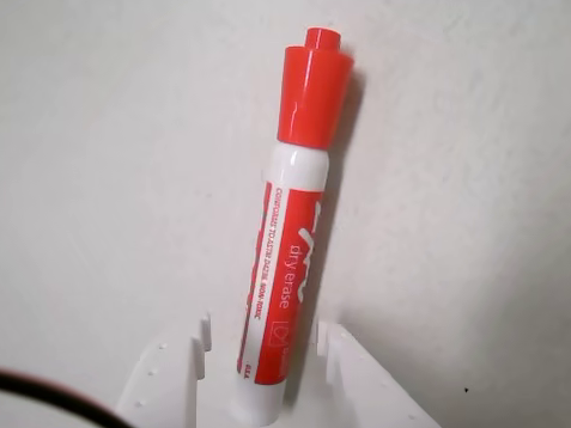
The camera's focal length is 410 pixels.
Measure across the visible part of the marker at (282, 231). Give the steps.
Actual size ≈ 13.2 cm
Endpoints: (244, 421), (324, 29)
Apparent size = √((324 - 244)² + (421 - 29)²) = 400 px
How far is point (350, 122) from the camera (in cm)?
12.7
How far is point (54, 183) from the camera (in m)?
0.17
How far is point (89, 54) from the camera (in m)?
0.14
